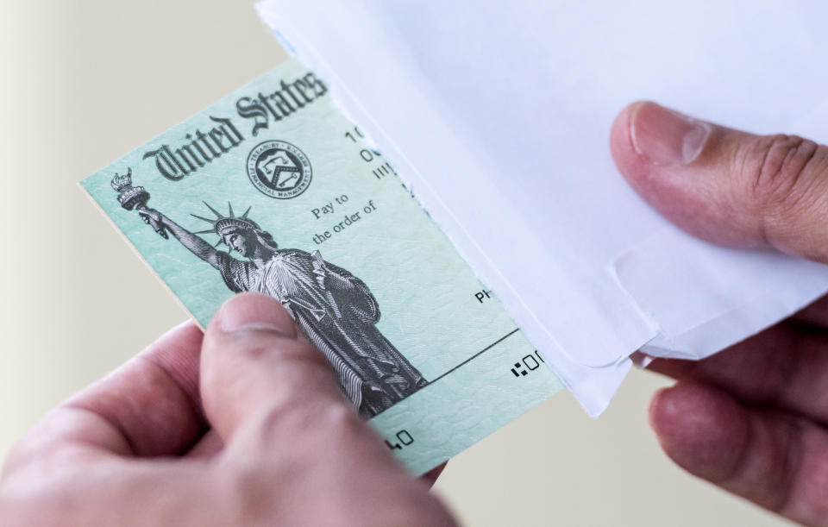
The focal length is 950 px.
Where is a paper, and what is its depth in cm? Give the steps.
Location: (327, 260)
Opposite edges: (165, 133), (517, 416)
Span in pixels = √((517 - 165)² + (416 - 133)²) = 452 px
Real span ≈ 8.6 cm
Depth = focal length × real span / span in pixels = 950 × 8.6 / 452 = 18.1 cm
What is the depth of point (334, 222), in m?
0.184
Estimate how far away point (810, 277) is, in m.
0.187
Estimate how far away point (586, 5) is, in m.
0.196
